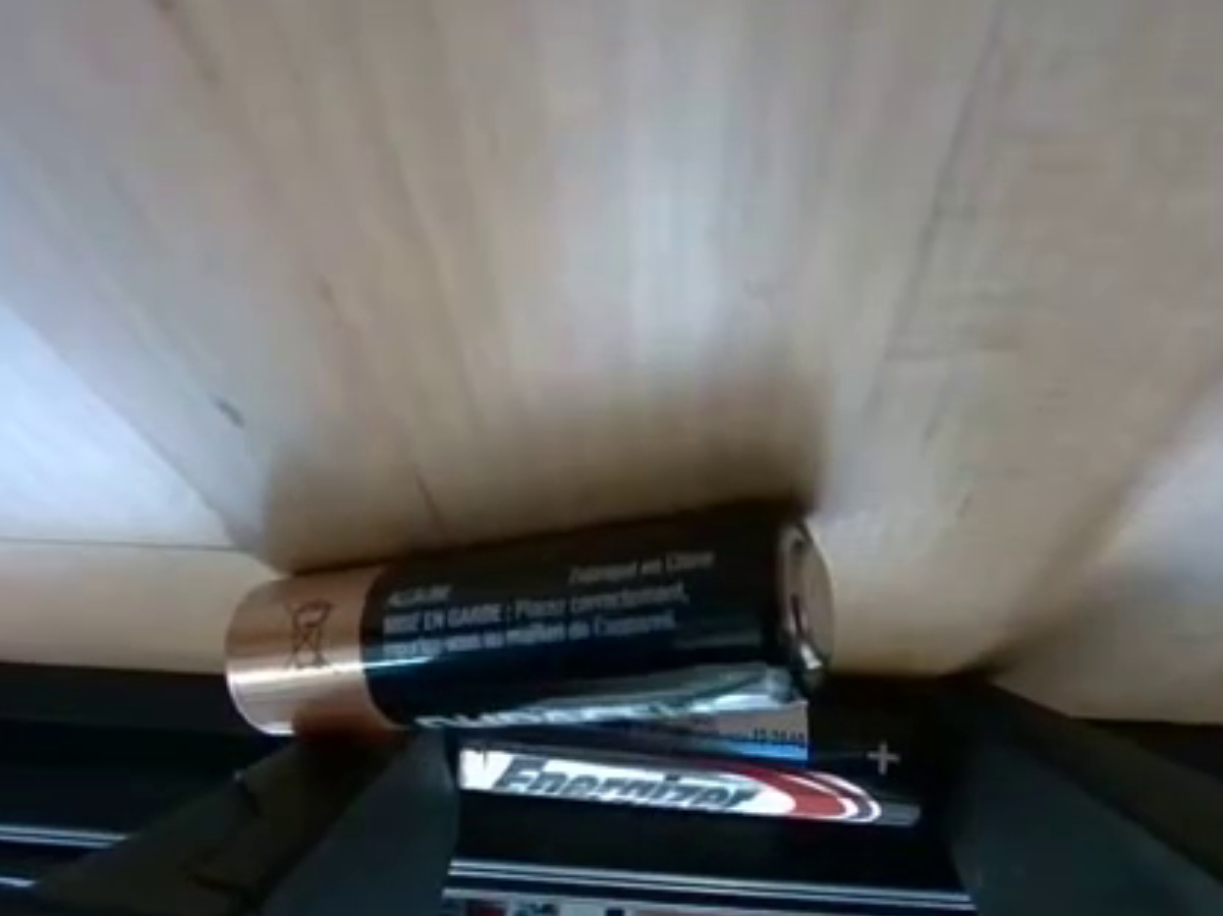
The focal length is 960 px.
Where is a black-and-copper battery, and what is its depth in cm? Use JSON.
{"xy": [649, 619], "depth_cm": 6.5}
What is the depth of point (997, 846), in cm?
9.2
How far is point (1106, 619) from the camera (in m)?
0.077
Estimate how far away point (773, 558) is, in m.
0.062
